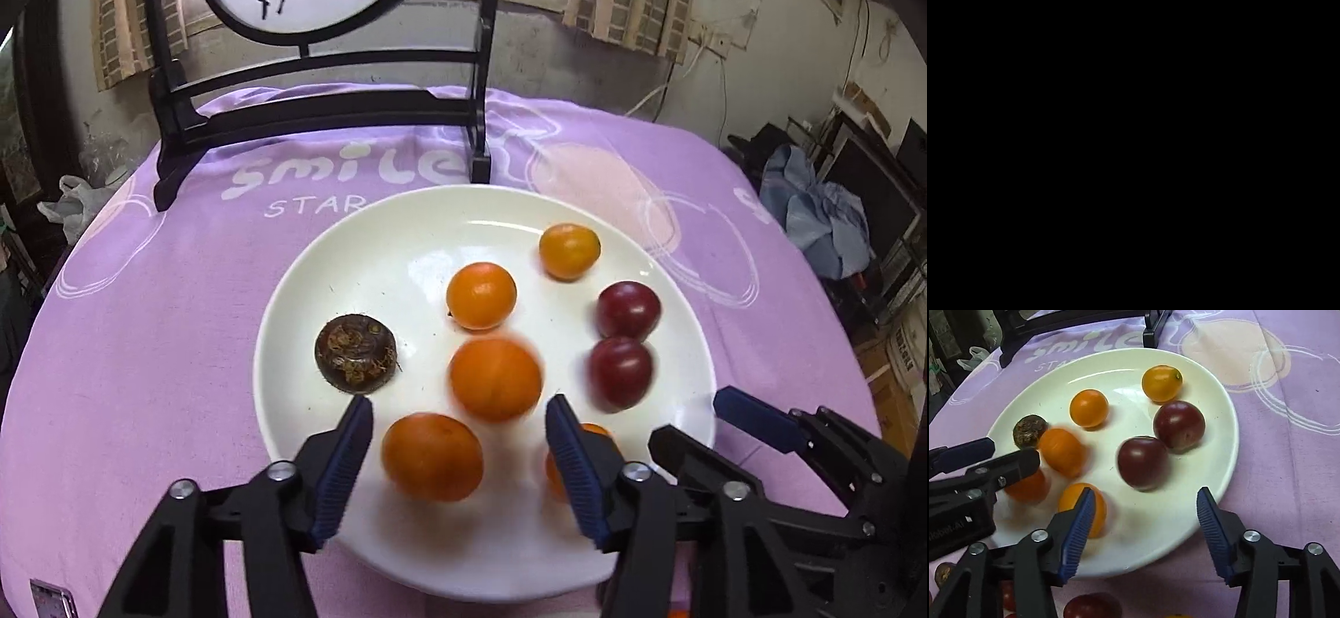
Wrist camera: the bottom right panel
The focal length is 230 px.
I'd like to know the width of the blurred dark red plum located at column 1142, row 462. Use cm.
3.6

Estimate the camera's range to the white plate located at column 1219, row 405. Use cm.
18.9

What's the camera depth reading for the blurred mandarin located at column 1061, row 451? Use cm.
17.3

